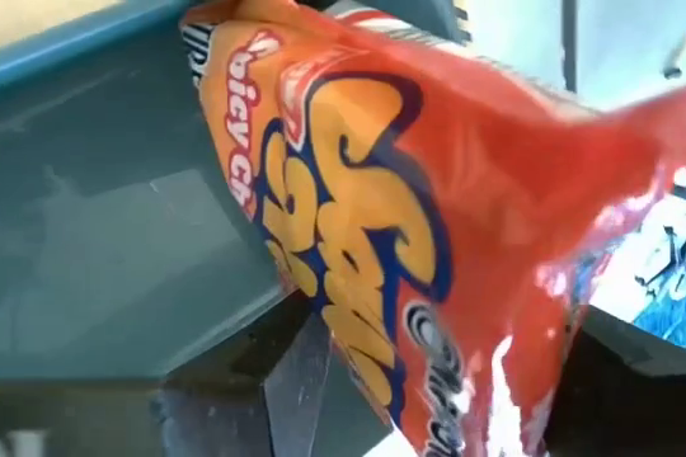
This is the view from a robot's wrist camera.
Q1. how far the red packet @ [433, 241] from gripper fingers
[A] 48 mm [B] 78 mm
A1. A

